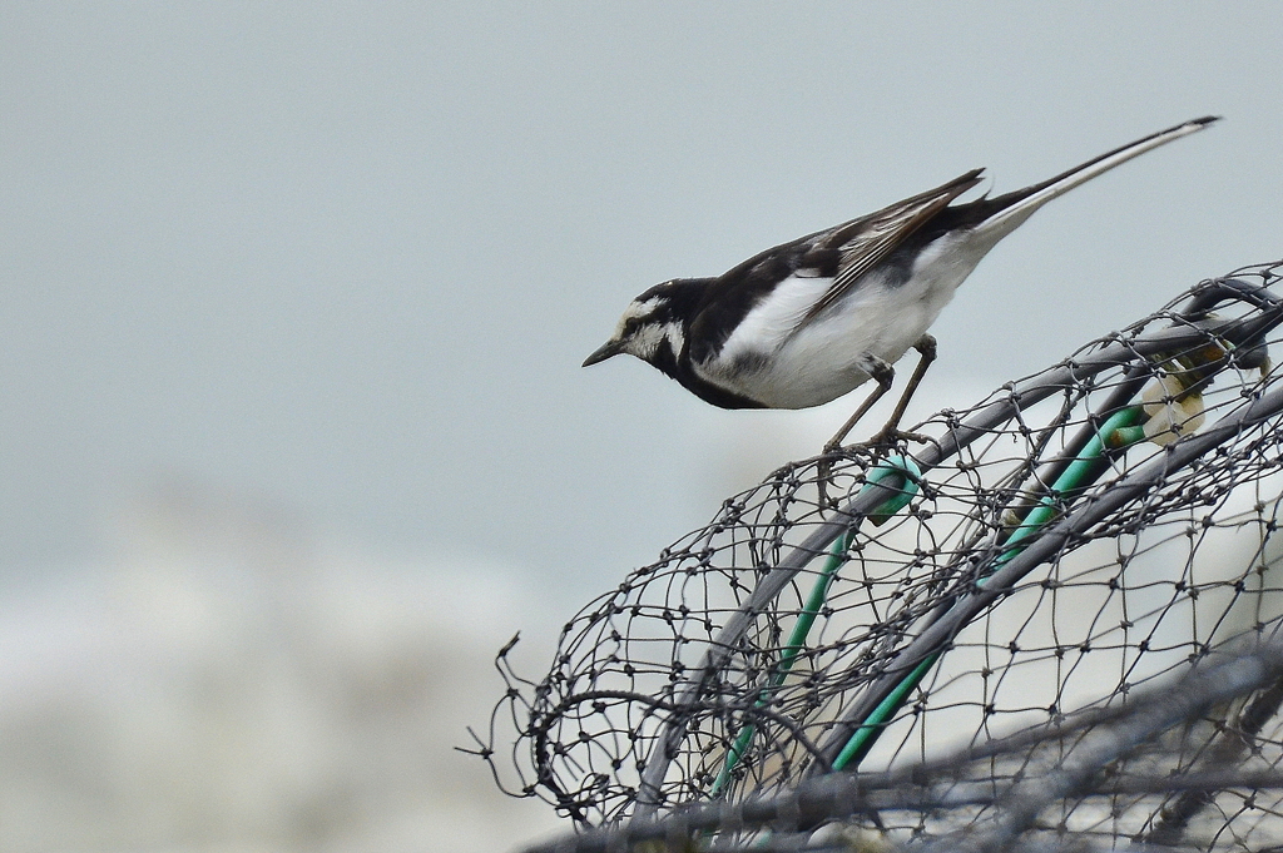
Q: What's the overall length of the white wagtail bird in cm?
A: Approximately 18.0 cm.
